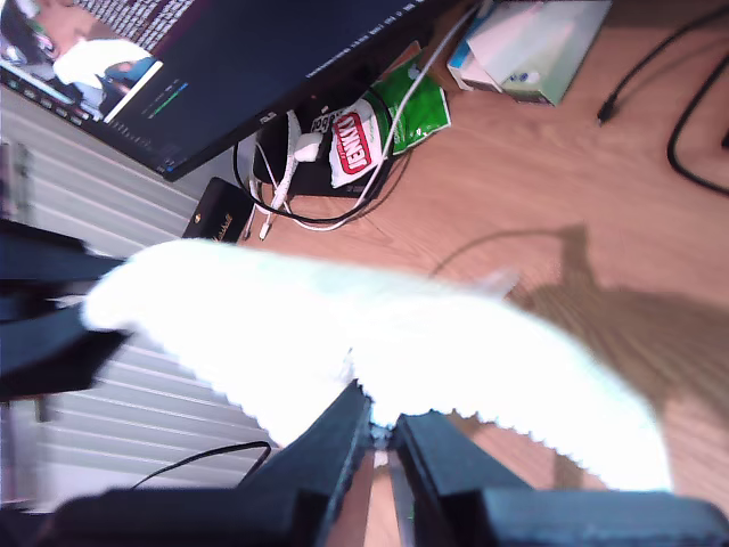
closest to lens, the surface at (214,442) or the surface at (350,421)	the surface at (350,421)
distance from the surface at (155,186) to the surface at (165,104)	10.8 inches
closer one (the surface at (165,104), the surface at (155,186))	the surface at (165,104)
distance camera to the surface at (519,307)	17.1 inches
deeper of the surface at (636,152) and the surface at (299,35)	the surface at (299,35)
Euclidean the surface at (350,421)–the surface at (636,152)	15.5 inches
estimated 3D distance, the surface at (519,307) to the surface at (299,35)	13.5 inches
